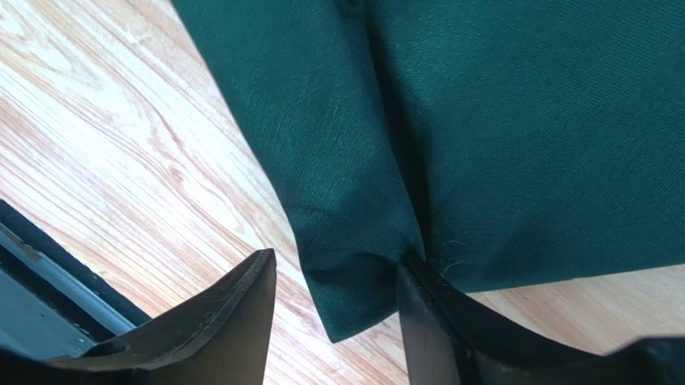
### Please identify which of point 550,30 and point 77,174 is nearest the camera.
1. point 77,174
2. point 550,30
2

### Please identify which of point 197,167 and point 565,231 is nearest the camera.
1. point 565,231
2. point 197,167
1

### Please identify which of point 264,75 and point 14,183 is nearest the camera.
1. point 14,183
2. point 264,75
2

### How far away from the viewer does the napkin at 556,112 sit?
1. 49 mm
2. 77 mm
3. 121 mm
3

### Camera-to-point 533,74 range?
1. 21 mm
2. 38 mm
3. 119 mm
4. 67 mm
3

